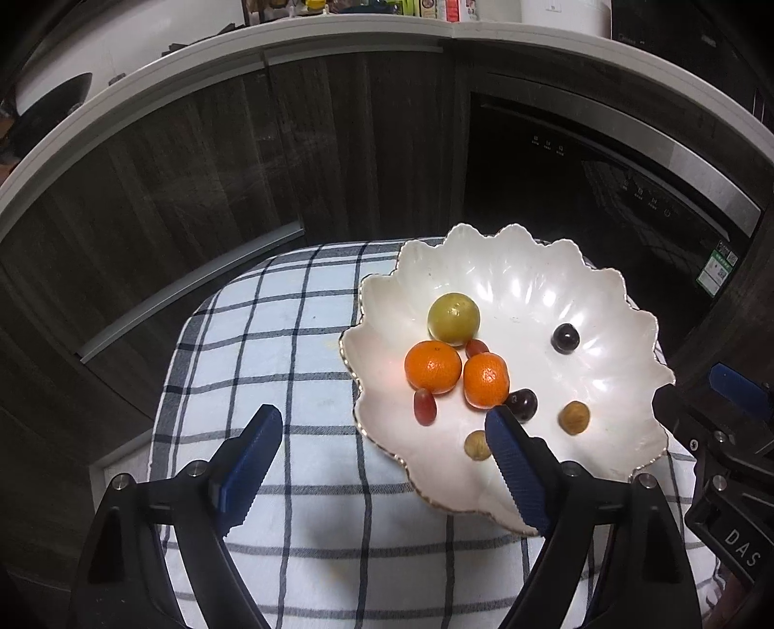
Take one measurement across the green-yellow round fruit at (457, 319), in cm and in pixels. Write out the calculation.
True size ≈ 4.7 cm
Endpoints: (429, 310), (479, 327)
Apparent size = √((479 - 429)² + (327 - 310)²) = 53 px
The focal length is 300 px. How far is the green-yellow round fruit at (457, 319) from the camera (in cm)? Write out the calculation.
Distance from the camera = focal length · true size / apparent size = 300 · 4.7 / 53 = 26.6 cm
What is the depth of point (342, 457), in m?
0.223
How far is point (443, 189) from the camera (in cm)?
68.0
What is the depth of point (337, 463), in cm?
21.9
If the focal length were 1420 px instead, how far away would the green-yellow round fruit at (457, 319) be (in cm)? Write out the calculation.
Distance from the camera = focal length · true size / apparent size = 1420 · 4.7 / 53 = 125.9 cm
